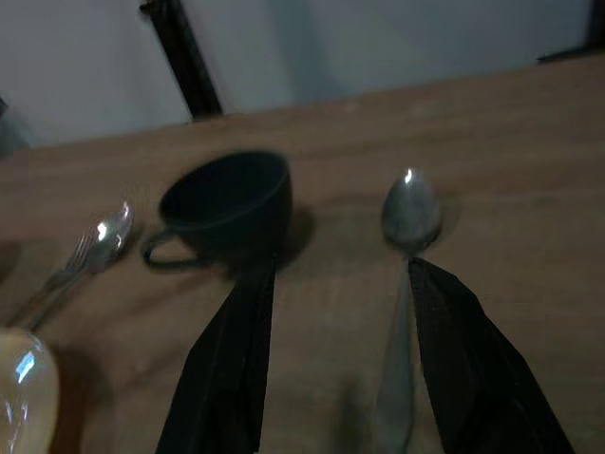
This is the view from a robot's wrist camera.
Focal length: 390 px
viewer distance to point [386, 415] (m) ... 0.168
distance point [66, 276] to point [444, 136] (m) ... 0.347
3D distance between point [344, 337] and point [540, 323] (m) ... 0.095
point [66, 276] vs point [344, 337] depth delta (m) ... 0.115
